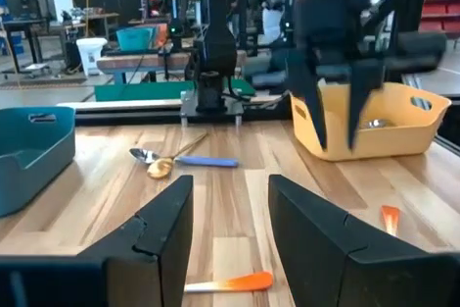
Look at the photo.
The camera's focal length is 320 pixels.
### Compared with the jaws, is the orange spoon seen at (x=253, y=282) on the left or the right?
right

### Compared with the jaws, is the handle seen at (x=188, y=160) on the left or the right?
left

### Compared with the jaws, is the gold spoon seen at (x=160, y=168) on the left or the right?
left

### In the direction the gripper is pointing, how far off is the orange spoon seen at (x=253, y=282)? Answer in millimeters.
112 millimeters

